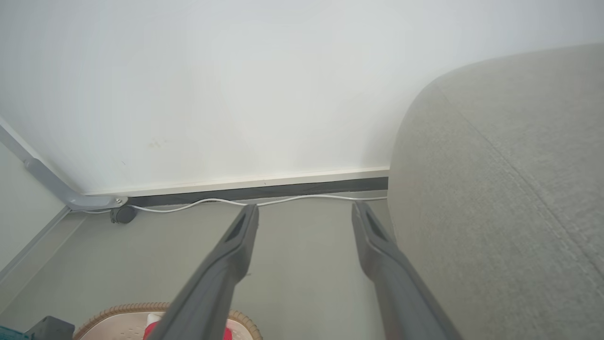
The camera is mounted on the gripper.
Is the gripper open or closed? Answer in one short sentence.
The gripper is open.
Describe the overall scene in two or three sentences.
A gripper with two dark grey fingers points toward a plain grey floor and a white wall with a dark strip along its base. A large rounded grey upholstered surface fills the right side, and a thin white cable runs along the floor by the wall. At the bottom left, part of a round container with a braided-looking rim holds something red and white.
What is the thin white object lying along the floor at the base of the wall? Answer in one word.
Cable
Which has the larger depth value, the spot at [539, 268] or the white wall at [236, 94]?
white wall at [236, 94]
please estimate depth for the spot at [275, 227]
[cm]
59.2
